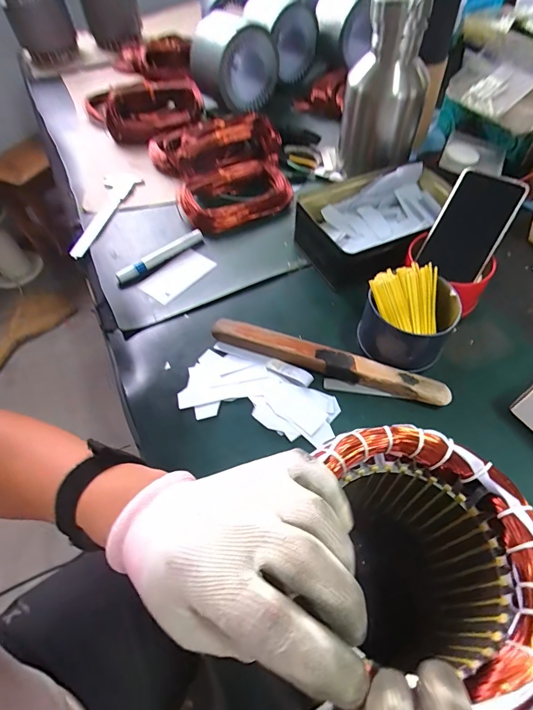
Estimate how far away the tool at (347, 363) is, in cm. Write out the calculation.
Opposite edges: (212, 327), (452, 398)
Real size across the view ≈ 29.1 cm
Apparent size = √((452 - 212)² + (398 - 327)²) = 250 px
Focal length ≈ 380 px
Distance = focal length × real size / apparent size = 380 × 29.1 / 250 = 44.2 cm
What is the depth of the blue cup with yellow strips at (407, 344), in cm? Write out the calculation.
Opposite edges: (358, 324), (457, 324)
Real size across the view ≈ 11.5 cm
Apparent size = 457 - 358 = 99 px
Distance = focal length × real size / apparent size = 380 × 11.5 / 99 = 44.1 cm
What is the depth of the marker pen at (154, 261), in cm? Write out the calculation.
Opposite edges: (117, 282), (202, 234)
Real size across the view ≈ 14.2 cm
Apparent size = √((202 - 117)² + (282 - 234)²) = 98 px
Distance = focal length × real size / apparent size = 380 × 14.2 / 98 = 55.1 cm
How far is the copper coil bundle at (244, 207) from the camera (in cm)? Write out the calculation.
Opposite edges: (181, 214), (286, 178)
Real size across the view ≈ 18.2 cm
Apparent size = √((286 - 181)² + (214 - 178)²) = 111 px
Distance = focal length × real size / apparent size = 380 × 18.2 / 111 = 62.3 cm
